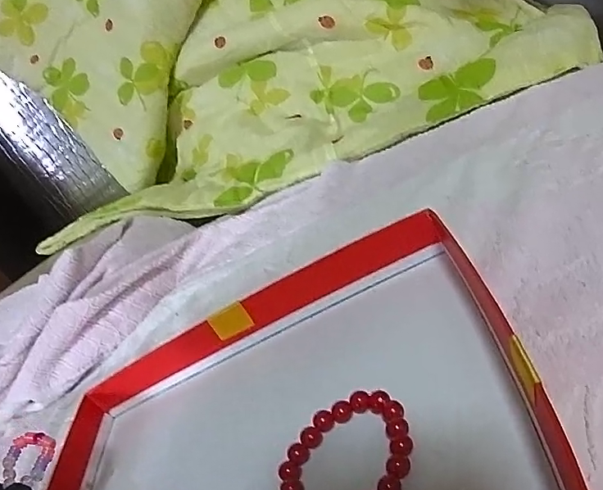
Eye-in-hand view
The estimated depth of the surface at x=124, y=437 from the camera is 29.4 centimetres.
Straight-line distance, the surface at x=373, y=167 to the surface at x=111, y=290: 28.1 centimetres.
From the viewpoint of this photo, the surface at x=103, y=218 is 64.2 centimetres away.
